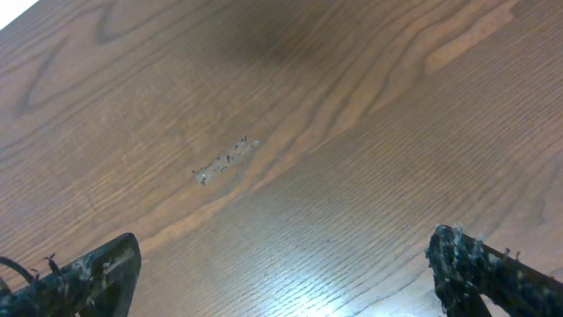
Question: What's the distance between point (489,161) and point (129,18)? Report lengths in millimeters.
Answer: 433

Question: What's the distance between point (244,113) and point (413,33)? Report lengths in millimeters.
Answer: 200

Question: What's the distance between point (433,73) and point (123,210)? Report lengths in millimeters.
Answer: 375

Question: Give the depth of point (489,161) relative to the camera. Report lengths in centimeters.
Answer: 28.4

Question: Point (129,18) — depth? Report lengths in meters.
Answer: 0.344

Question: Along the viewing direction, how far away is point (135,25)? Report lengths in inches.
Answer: 13.5

